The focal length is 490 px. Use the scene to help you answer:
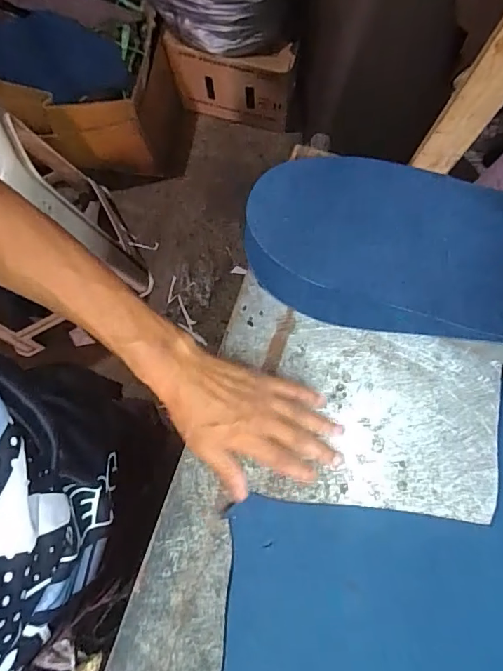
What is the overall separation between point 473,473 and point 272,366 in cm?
22.6

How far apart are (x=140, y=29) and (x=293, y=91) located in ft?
1.445

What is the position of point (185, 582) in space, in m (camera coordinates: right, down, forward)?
(-0.061, 0.228, 0.458)

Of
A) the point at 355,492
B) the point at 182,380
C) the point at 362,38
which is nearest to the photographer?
the point at 182,380

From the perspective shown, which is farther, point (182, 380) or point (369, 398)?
point (369, 398)

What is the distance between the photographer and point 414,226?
50.2 cm

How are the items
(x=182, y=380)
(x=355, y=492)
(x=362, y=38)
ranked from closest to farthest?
(x=182, y=380), (x=355, y=492), (x=362, y=38)

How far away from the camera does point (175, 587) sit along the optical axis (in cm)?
45.6

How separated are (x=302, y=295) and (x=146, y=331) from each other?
0.569 feet

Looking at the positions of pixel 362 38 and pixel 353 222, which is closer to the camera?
pixel 353 222

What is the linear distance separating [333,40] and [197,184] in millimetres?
527

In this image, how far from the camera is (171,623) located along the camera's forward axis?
1.483 ft

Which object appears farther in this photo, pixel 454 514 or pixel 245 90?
pixel 245 90

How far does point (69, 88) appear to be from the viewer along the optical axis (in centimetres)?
125.8

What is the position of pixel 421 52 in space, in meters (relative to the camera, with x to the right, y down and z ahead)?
(0.440, -0.731, 1.230)

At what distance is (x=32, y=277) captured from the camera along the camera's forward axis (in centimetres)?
37.6

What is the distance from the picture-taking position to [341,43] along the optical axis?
47.27 inches

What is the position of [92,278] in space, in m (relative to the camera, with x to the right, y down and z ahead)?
(-0.126, -0.046, 0.386)

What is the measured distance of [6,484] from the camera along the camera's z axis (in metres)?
0.330

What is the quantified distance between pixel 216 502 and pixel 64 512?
13.6cm

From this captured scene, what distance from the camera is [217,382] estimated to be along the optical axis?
0.422 m

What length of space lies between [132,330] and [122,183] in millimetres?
1223

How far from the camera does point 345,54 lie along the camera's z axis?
1228 millimetres
